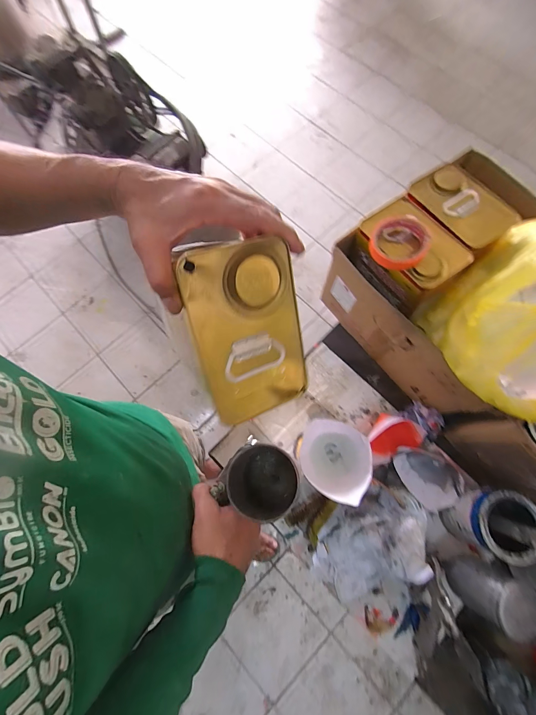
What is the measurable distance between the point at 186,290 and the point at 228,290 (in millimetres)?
36

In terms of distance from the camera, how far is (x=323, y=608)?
1.168 metres

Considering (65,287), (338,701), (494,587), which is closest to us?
(494,587)

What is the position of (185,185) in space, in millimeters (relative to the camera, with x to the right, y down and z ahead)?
(-67, -140, 246)

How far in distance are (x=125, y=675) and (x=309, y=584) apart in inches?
45.41

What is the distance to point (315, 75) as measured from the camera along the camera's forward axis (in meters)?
2.072

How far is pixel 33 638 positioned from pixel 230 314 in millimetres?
247

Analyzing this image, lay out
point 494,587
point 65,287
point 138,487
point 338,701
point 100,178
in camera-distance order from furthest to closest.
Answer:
point 65,287, point 338,701, point 494,587, point 138,487, point 100,178

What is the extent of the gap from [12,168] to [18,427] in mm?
224

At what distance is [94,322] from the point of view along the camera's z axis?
5.078ft

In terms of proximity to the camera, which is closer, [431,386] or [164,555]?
[164,555]

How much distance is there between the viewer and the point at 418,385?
61.1cm

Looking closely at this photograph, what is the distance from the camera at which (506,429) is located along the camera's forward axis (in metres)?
0.475

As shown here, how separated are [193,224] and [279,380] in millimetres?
163

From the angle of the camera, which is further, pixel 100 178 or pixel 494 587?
pixel 494 587

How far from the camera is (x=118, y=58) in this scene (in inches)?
46.07

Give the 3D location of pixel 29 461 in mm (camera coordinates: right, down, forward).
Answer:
(-159, 69, 203)

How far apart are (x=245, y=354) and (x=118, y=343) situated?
1417 mm

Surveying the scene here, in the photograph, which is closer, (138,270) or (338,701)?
(338,701)

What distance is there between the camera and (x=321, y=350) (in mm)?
703

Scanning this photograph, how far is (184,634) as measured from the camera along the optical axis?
0.290 metres

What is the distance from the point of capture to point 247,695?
1079mm

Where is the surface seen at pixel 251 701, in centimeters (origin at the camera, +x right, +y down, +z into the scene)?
(-5.9, 121.2, 107.2)
